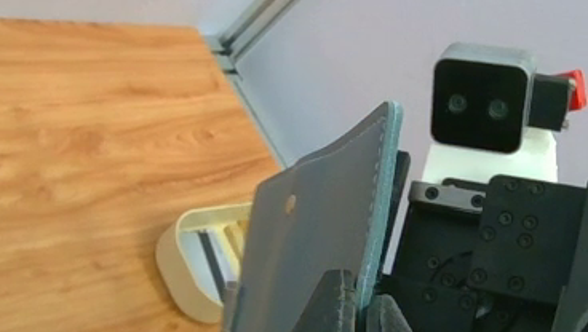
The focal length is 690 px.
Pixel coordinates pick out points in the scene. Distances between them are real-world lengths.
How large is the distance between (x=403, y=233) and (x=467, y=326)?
5.2 centimetres

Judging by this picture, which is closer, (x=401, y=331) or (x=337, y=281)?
(x=401, y=331)

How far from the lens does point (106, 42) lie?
2.542ft

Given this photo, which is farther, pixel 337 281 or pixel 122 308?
pixel 122 308

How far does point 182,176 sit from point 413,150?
11.26 inches

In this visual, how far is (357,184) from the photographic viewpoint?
15.6cm

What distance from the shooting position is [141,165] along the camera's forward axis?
70.6cm

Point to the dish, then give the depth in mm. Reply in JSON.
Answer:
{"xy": [189, 273], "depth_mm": 617}

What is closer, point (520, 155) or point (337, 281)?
point (337, 281)

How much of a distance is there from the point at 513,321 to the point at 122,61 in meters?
0.606

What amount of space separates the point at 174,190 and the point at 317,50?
11.84 inches

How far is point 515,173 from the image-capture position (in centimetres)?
29.5

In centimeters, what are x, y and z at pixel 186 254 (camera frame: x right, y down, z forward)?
(-10.0, 8.4, 66.1)

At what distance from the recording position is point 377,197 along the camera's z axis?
145mm

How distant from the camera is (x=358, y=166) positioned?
15.8 centimetres

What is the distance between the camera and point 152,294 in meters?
0.626

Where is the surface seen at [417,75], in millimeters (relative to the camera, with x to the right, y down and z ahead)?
(151, -108, 834)

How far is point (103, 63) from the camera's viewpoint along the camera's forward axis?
0.754m
